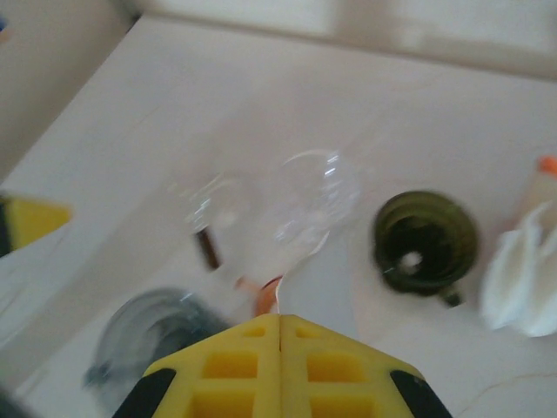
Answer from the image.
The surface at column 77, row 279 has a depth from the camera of 0.50 m.
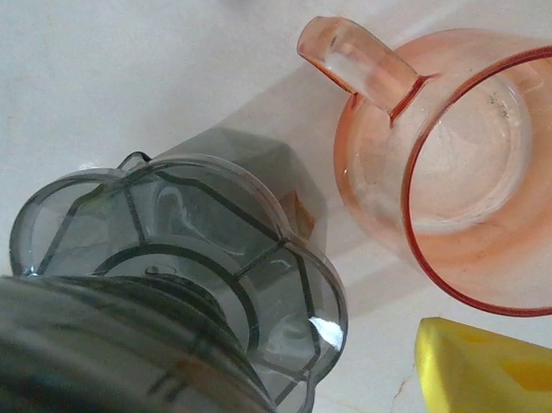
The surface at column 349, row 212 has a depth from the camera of 0.19 m.
